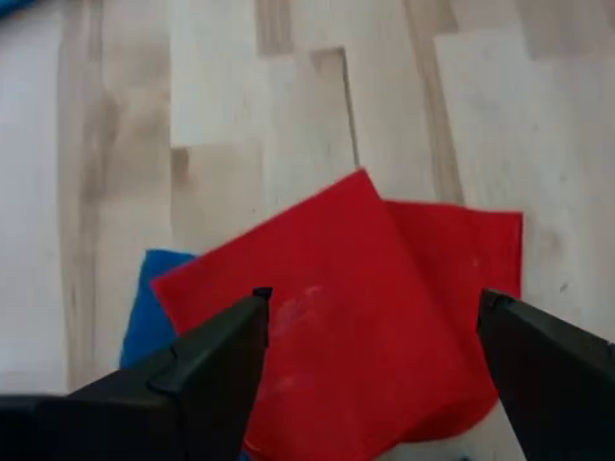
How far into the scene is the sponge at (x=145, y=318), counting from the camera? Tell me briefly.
It's roughly 16.1 cm from the lens.

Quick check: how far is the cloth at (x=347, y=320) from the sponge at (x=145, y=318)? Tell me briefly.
Somewhere around 7.6 cm.

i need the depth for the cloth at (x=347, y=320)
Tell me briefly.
About 14.9 cm.

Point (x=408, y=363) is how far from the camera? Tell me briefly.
Point (x=408, y=363) sits about 14.4 cm away.

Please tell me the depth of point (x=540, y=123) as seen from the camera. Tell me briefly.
Estimated at 18.0 cm.

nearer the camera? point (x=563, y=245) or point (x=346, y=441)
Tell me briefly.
I'd say point (x=346, y=441).

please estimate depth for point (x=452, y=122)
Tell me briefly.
I'd estimate 18.6 cm.

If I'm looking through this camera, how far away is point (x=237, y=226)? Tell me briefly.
18.5 cm from the camera.

